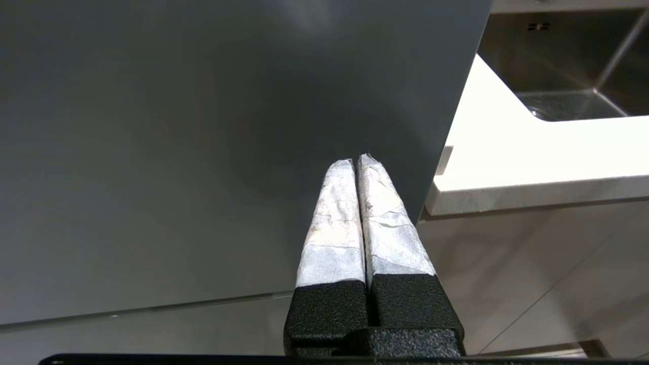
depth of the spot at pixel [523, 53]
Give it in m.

0.785 m.

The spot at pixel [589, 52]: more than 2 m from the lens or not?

No.

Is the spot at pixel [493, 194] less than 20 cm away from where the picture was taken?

No.

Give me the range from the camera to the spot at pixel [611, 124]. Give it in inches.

15.7 in.

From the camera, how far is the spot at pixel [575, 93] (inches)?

33.2 in.

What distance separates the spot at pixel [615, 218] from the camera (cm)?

44.1 cm.

